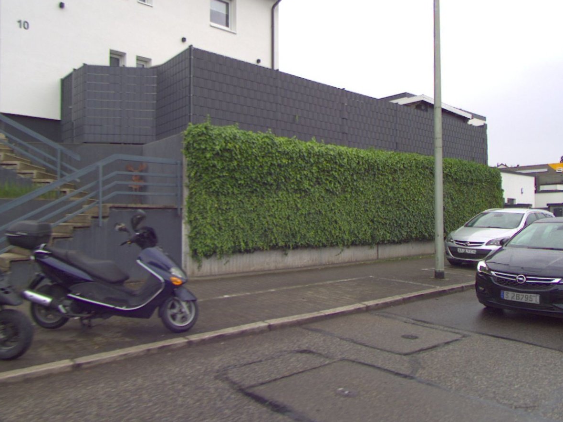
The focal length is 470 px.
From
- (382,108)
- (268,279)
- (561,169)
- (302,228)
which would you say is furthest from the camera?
(561,169)

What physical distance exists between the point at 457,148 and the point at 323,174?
319 inches

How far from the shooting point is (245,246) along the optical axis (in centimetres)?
1017

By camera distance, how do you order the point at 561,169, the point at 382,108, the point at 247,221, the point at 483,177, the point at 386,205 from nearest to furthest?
the point at 247,221 < the point at 386,205 < the point at 382,108 < the point at 483,177 < the point at 561,169

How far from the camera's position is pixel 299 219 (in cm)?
1118

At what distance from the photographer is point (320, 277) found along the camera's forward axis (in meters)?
9.78

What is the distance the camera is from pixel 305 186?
36.9 feet

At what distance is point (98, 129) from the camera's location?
440 inches

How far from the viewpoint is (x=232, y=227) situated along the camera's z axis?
9.89m

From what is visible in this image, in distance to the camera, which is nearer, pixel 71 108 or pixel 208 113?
pixel 208 113

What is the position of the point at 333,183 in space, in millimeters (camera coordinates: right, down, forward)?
(1304, -665, 11854)

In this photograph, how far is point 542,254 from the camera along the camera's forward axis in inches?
268

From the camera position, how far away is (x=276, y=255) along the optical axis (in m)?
11.2

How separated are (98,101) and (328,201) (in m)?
6.06

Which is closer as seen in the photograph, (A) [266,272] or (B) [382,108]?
(A) [266,272]

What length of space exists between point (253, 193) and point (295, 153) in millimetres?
1472

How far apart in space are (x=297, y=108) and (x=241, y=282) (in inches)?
200

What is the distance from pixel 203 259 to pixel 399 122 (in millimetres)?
8333

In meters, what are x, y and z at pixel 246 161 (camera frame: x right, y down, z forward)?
(-0.75, -1.01, 10.03)

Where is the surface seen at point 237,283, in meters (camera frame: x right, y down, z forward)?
(-0.81, 1.28, 8.78)

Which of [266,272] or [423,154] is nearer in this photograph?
[266,272]

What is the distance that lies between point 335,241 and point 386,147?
3782 mm

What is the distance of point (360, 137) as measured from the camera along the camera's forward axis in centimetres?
1378
